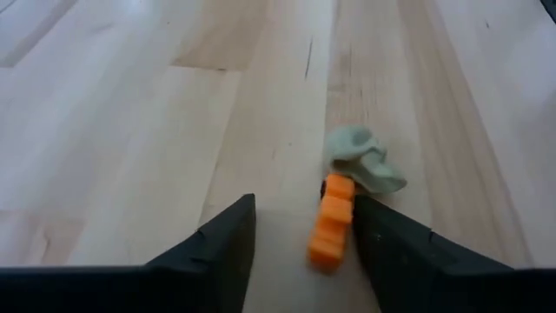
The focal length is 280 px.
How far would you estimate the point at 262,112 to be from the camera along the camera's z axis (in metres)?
0.130

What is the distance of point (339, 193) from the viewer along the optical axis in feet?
0.322

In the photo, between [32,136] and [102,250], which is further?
[32,136]

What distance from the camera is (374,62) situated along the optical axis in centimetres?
14.7

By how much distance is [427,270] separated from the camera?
6.2 centimetres

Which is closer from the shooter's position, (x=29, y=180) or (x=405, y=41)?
(x=29, y=180)

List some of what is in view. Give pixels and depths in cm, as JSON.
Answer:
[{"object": "skull", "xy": [364, 161], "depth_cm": 10.0}]

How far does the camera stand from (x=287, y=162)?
0.381 feet

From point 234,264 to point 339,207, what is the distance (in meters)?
0.041

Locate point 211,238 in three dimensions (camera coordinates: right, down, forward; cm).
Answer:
(-1.7, 2.0, 7.1)

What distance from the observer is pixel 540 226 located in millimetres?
101

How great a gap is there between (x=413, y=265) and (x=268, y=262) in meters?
0.047

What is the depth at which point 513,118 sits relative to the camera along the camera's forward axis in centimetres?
12.7

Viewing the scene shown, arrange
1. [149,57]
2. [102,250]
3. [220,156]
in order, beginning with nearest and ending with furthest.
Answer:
[102,250], [220,156], [149,57]

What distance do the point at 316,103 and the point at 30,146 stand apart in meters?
0.128

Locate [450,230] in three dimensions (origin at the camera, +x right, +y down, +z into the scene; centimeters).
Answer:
(6.1, 2.6, 10.1)

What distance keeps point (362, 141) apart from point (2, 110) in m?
0.165

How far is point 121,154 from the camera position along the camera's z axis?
0.119 metres
